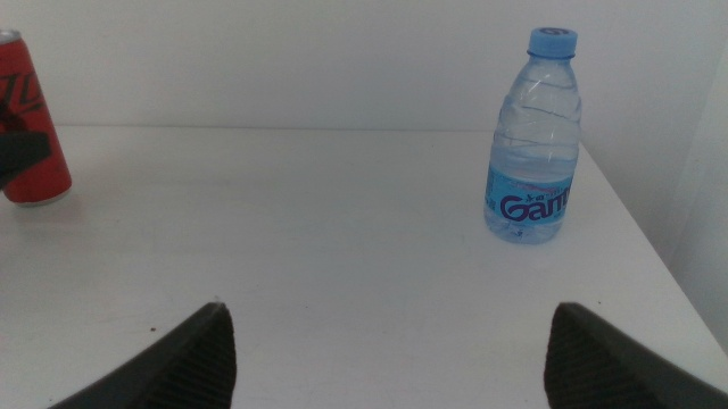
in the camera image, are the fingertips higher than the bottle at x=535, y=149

no

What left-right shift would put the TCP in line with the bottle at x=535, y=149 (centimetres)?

right 12.3

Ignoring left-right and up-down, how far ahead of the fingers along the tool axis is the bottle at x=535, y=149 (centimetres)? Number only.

28.2

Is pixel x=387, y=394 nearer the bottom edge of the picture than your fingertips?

yes

